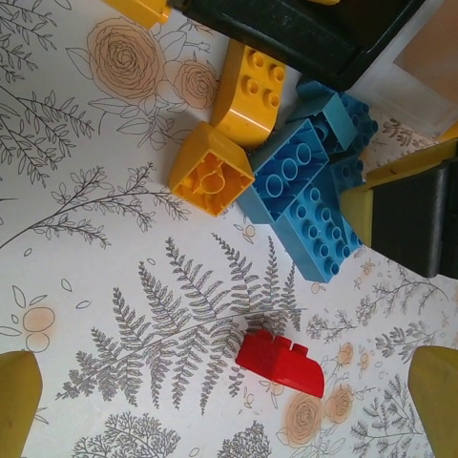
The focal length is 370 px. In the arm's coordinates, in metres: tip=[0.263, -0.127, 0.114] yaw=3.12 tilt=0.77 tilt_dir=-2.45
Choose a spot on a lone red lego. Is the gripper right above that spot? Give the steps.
Lone red lego: at (281, 363)
Where the gripper would land: (96, 308)
Gap right in the image ≈ 0.091 m
Gap up in the image ≈ -0.036 m
Image right, in the arm's axes = (cos(yaw), sin(yaw)) = (cos(3.12), sin(3.12)) = (-1.000, 0.022)
Image up, in the arm's axes = (-sin(yaw), cos(yaw)) = (-0.022, -1.000)
Move = gap right × image right + gap up × image up = 0.091 × (-1.000, 0.022) + (-0.036) × (-0.022, -1.000) = (-0.090, 0.038) m
Target = tip + move = (0.263, -0.127) + (-0.090, 0.038) = (0.173, -0.089) m
Length of the move = √((-0.090)² + 0.038²) = 0.098 m
Lined up (within 0.02 m)? 0.098 ≥ 0.02, so no
